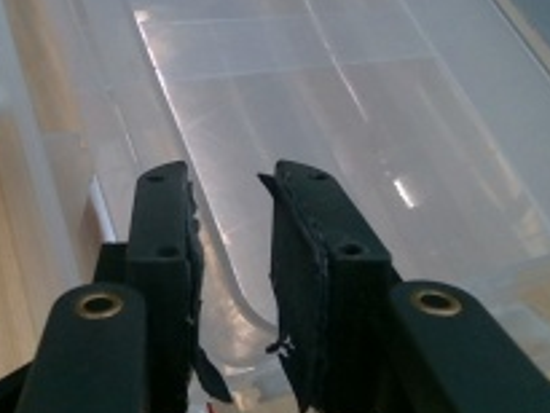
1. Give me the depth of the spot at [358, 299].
~7.8 centimeters
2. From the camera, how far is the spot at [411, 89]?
~27.9 centimeters
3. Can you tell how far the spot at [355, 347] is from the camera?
~7.9 centimeters
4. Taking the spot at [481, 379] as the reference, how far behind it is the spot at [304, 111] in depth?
~19.3 centimeters
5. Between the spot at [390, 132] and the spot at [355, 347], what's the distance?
~19.7 centimeters
